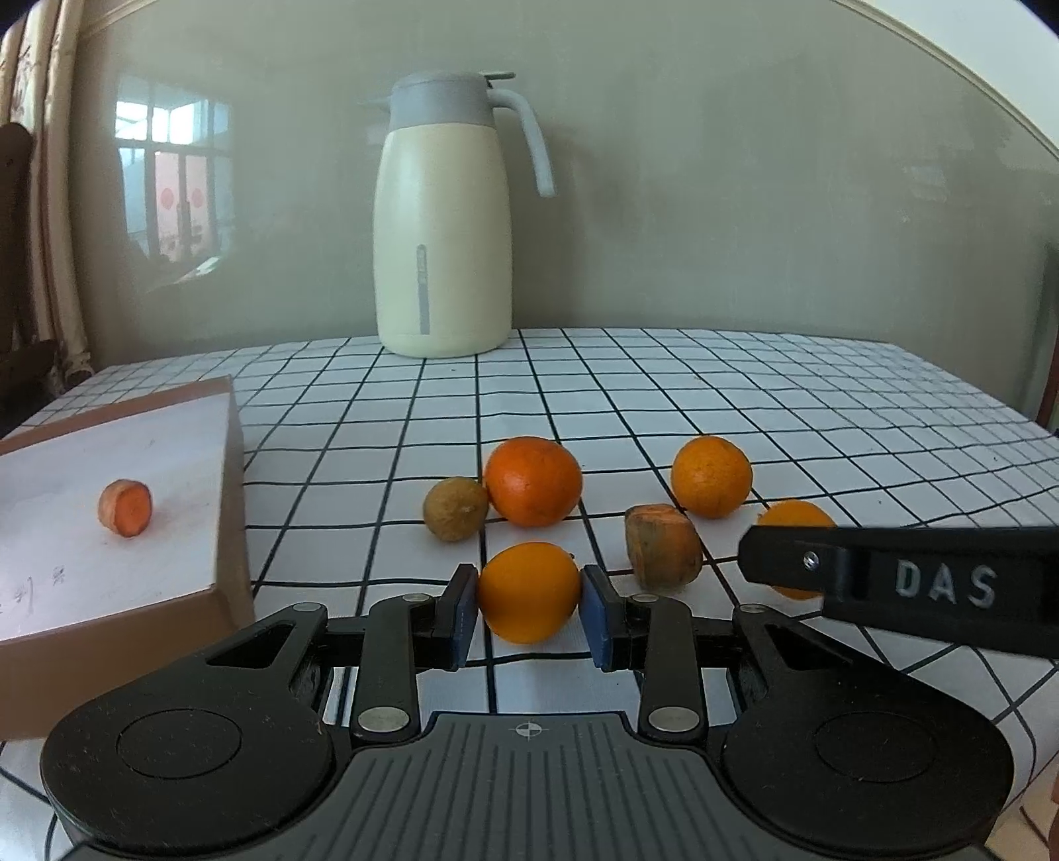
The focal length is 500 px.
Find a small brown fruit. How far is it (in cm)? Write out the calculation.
Location: (455, 508)
Edge pixels: (423, 517), (489, 502)
Apparent size = √((489 − 423)² + (517 − 502)²) = 68 px
Actual size ≈ 2.8 cm
Depth = focal length × actual size ÷ apparent size = 500 × 2.8 ÷ 68 = 20.6 cm
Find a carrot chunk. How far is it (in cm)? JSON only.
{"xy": [664, 547], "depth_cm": 16.4}
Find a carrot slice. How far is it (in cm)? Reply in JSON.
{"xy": [126, 507], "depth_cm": 18.3}
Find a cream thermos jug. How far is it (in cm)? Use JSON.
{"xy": [442, 226], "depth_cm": 38.7}
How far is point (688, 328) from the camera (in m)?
0.564
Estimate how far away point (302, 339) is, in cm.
54.6
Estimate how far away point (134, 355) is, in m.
0.517
